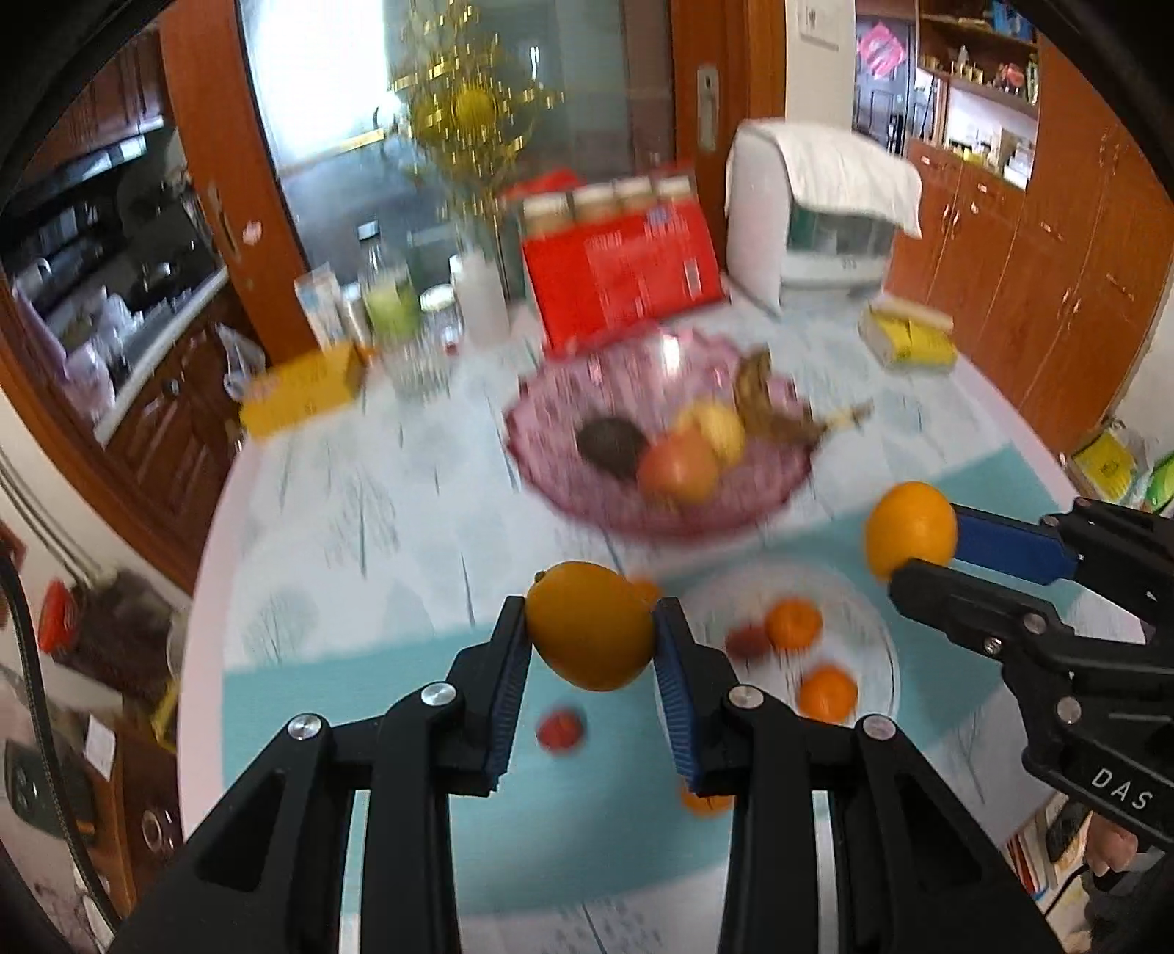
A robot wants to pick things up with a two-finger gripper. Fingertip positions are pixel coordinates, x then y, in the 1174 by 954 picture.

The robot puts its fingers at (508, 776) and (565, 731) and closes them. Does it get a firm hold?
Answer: No

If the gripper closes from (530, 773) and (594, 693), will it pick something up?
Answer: Yes

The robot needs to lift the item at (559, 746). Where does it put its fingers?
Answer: [[534, 757], [591, 711]]

